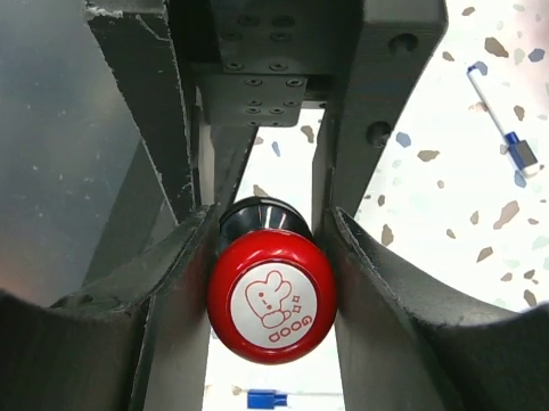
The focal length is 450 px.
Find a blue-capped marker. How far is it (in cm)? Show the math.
Position in the image: (519, 150)
Edge pixels: (473, 66), (533, 175)
Size in pixels = √((533 − 473)² + (175 − 66)²) = 124 px
Physical size ≈ 11.1 cm
Distance from the camera = focal length × physical size ÷ size in pixels = 450 × 11.1 ÷ 124 = 40.3 cm
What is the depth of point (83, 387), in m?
0.03
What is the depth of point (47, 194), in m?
0.45
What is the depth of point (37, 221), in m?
0.45
